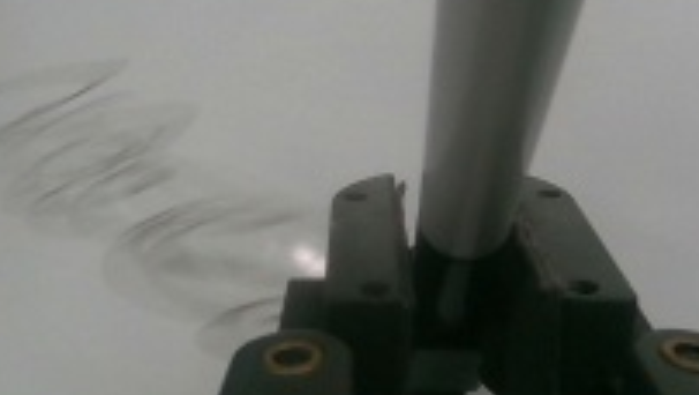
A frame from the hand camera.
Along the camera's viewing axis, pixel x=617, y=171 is 177 millimetres out.
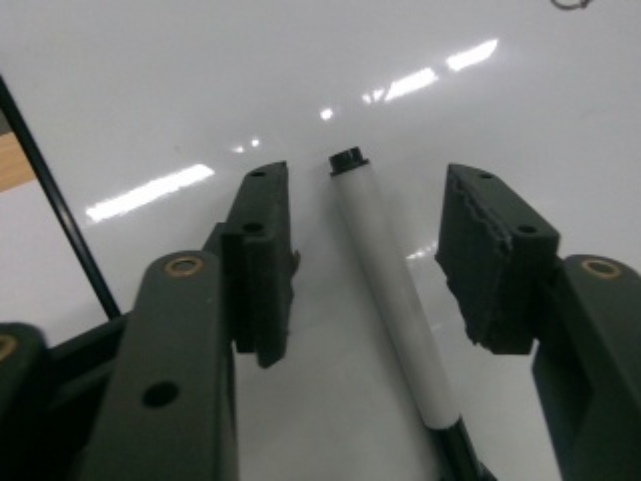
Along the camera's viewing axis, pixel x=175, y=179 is 110 millimetres out.
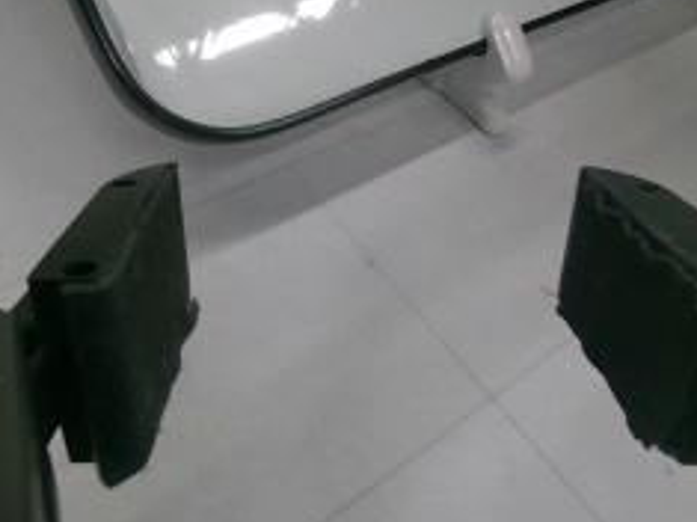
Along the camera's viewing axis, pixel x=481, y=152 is 220 millimetres out.
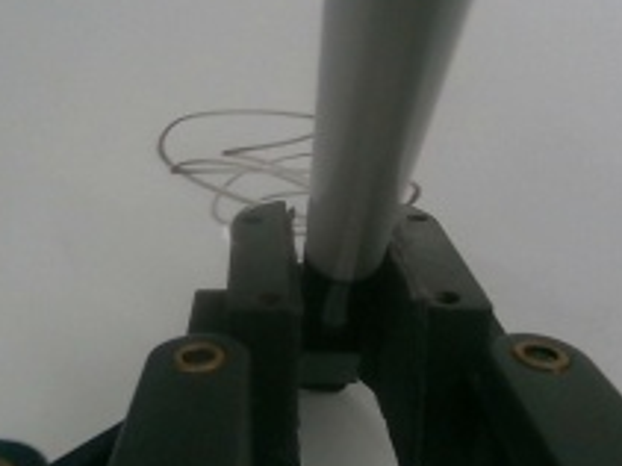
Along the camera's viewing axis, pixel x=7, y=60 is 186 millimetres out.
